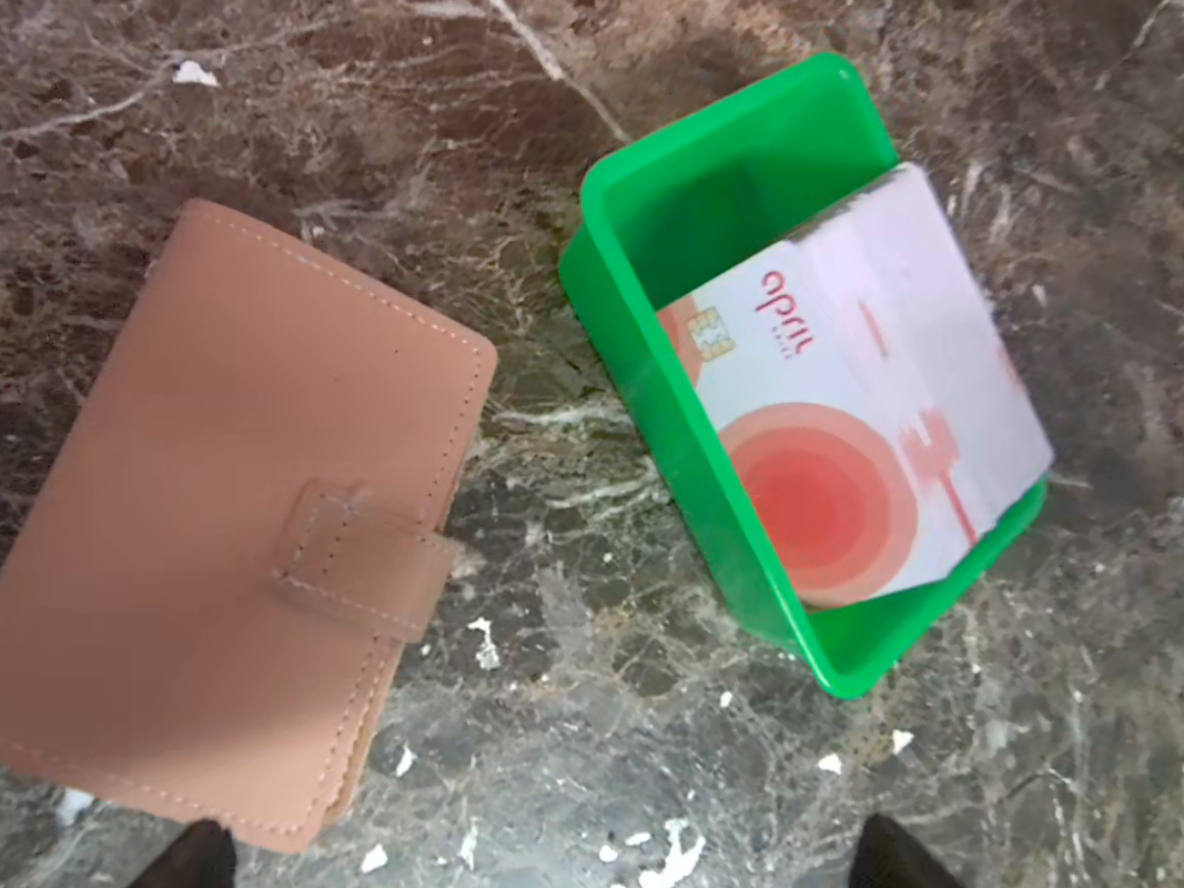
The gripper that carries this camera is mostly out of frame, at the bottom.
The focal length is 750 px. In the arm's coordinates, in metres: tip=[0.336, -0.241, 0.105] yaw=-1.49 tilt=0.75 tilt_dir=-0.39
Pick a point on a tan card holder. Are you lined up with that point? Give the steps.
Tan card holder: at (204, 528)
Going straight down, the gripper lands at: (391, 734)
Gap right in the image ≈ -0.043 m
Gap up in the image ≈ 0.043 m
Image right, in the arm's axes = (cos(yaw), sin(yaw)) = (cos(-1.49), sin(-1.49)) = (0.081, -0.997)
Image up, in the arm's axes = (-sin(yaw), cos(yaw)) = (0.997, 0.081)
Move = gap right × image right + gap up × image up = -0.043 × (0.081, -0.997) + 0.043 × (0.997, 0.081) = (0.039, 0.046) m
New position = tip + move = (0.336, -0.241) + (0.039, 0.046) = (0.375, -0.195) m
Distance to move = √(0.039² + 0.046²) = 0.060 m
Lined up (within 0.02 m)? 0.060 ≥ 0.02, so no
